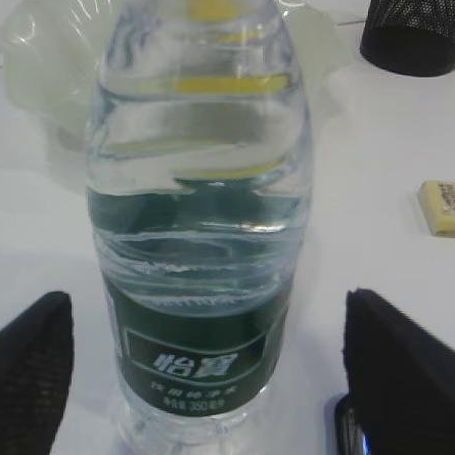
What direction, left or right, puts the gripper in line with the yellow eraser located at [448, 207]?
Aligning the TCP with the yellow eraser located at [448, 207] requires a shift to the right.

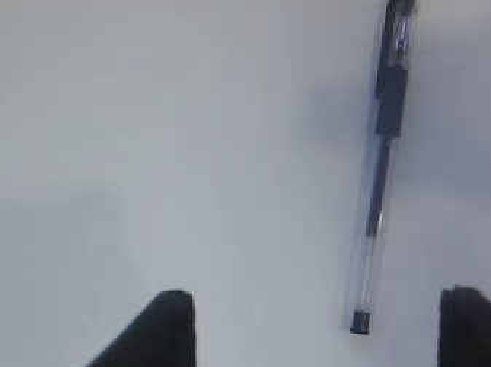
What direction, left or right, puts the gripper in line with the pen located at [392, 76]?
Aligning the TCP with the pen located at [392, 76] requires a shift to the right.

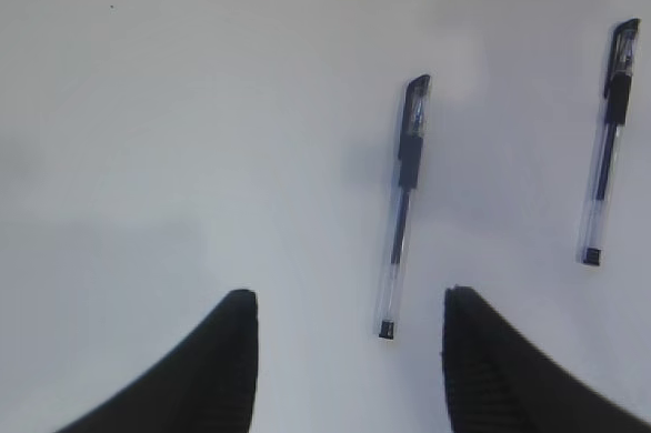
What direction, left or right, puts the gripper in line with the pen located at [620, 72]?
Aligning the TCP with the pen located at [620, 72] requires a shift to the right.

